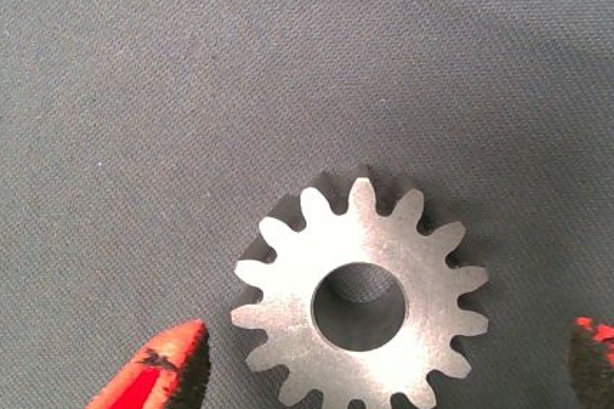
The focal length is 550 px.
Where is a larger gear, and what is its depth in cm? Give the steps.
Pixel: (358, 236)
Endpoints: (357, 397), (364, 177)
Span in pixels = √((364 - 357)² + (397 - 177)²) = 220 px
Real span ≈ 4.0 cm
Depth = focal length · real span / span in pixels = 550 · 4.0 / 220 = 10.0 cm
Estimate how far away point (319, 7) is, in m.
0.113
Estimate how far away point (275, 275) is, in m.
0.097
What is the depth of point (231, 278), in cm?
11.9
